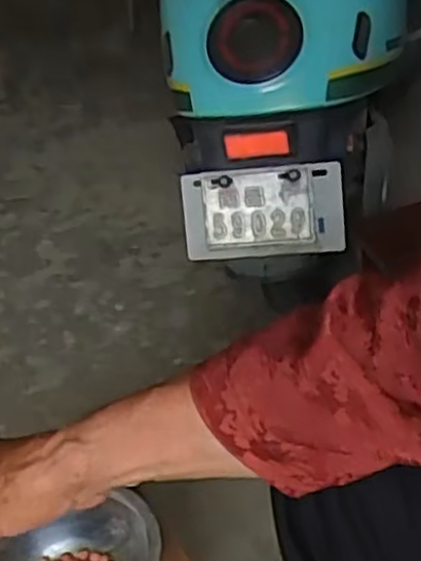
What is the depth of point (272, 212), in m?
0.98
